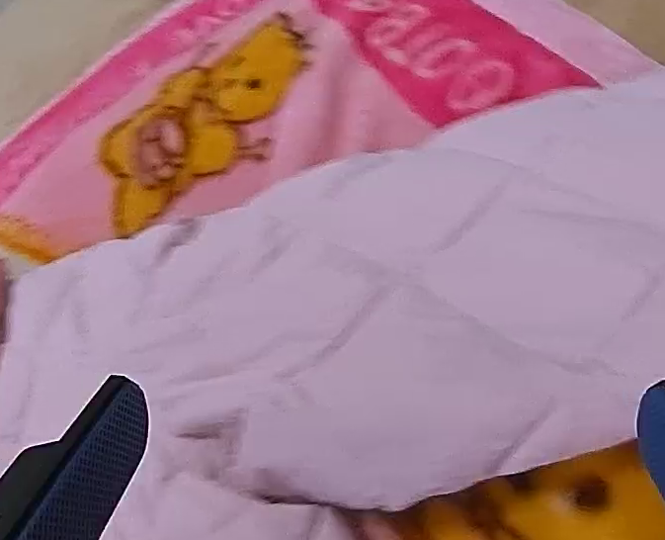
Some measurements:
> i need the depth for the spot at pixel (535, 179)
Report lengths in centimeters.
24.9 centimeters
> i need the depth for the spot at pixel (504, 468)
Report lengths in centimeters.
19.5 centimeters
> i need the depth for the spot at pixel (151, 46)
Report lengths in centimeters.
61.8 centimeters
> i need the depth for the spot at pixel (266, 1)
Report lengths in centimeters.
55.4 centimeters
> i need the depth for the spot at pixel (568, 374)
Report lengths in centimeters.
19.3 centimeters
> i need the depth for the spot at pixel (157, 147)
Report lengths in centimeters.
48.5 centimeters
